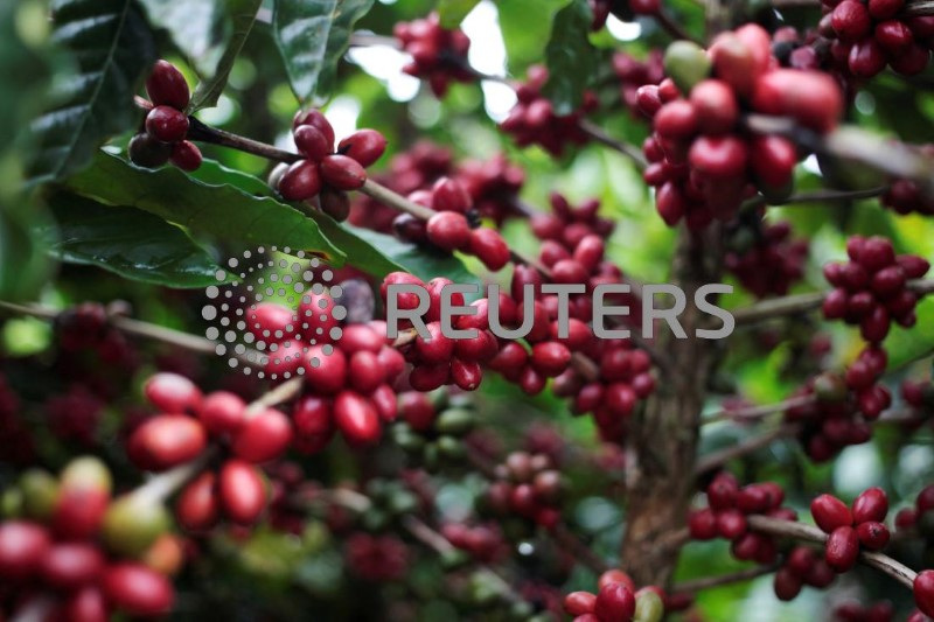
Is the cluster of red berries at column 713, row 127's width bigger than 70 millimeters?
no
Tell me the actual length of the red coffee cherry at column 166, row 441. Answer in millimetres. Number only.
17
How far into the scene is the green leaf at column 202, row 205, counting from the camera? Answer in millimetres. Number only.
366
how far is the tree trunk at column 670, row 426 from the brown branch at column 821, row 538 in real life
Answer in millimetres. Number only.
106
